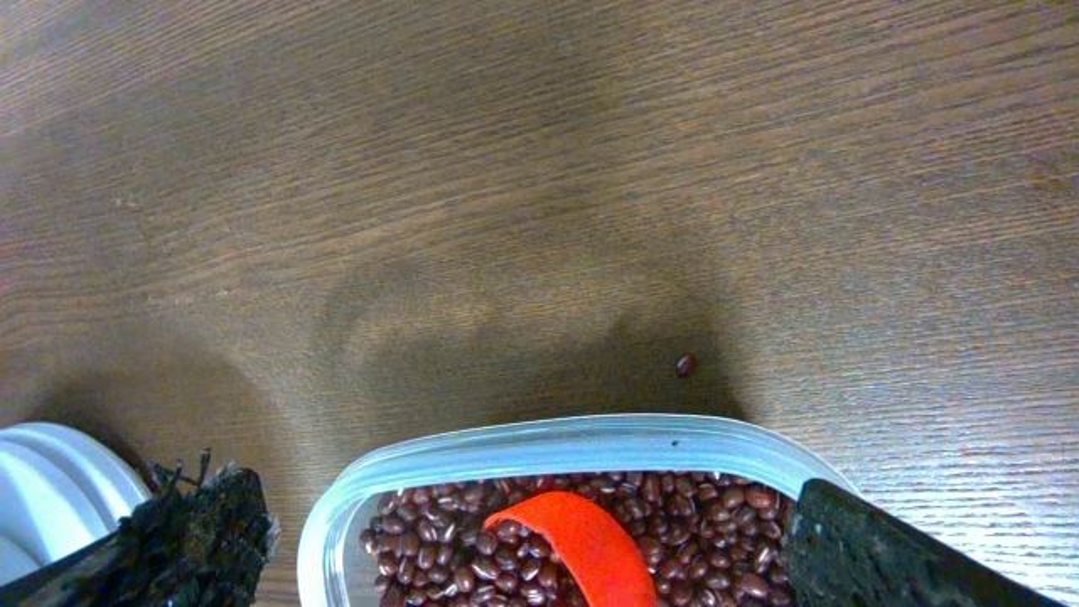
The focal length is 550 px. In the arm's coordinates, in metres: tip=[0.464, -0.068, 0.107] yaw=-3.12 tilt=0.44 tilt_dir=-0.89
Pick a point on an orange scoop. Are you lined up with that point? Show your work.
Orange scoop: pixel (585, 537)
Where the gripper would land: (584, 426)
Gap right in the picture ≈ -0.002 m
Gap up in the picture ≈ -0.035 m
Picture right, in the arm's axes = (cos(yaw), sin(yaw)) = (cos(-3.12), sin(-3.12)) = (-1.000, -0.022)
Picture up, in the arm's axes = (-sin(yaw), cos(yaw)) = (0.022, -1.000)
Move = gap right · picture right + gap up · picture up = -0.002 · (-1.000, -0.022) + (-0.035) · (0.022, -1.000) = (0.001, 0.035) m
Goal = tip + move = (0.464, -0.068) + (0.001, 0.035) = (0.465, -0.033) m
Distance to move = √(0.001² + 0.035²) = 0.035 m
Lined up (within 0.02 m)? 0.035 ≥ 0.02, so no
